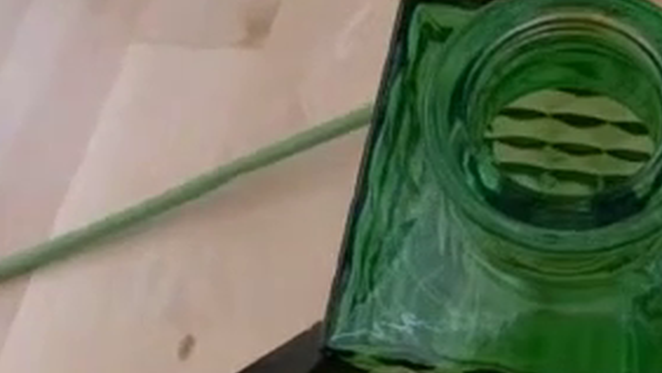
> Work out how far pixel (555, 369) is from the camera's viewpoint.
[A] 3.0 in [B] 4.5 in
[A] 3.0 in
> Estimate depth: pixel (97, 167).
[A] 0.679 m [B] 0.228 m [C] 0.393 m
[B] 0.228 m
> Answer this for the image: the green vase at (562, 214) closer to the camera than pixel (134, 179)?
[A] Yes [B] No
[A] Yes
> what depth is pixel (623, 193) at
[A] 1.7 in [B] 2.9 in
[B] 2.9 in
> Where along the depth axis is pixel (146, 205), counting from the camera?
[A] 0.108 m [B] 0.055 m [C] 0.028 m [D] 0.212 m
[D] 0.212 m
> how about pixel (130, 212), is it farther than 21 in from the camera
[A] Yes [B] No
[B] No
